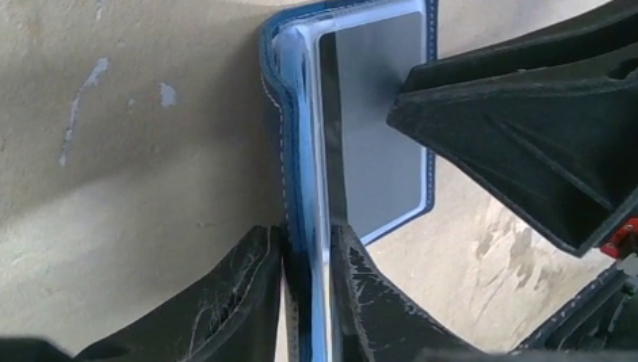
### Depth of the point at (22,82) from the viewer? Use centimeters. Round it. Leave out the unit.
14

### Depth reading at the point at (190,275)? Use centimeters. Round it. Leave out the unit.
20

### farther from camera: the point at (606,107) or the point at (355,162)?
point at (355,162)

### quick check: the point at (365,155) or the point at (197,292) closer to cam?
point at (197,292)

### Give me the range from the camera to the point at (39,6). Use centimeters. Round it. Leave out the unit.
14

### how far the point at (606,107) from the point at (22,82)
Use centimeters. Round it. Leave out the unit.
16

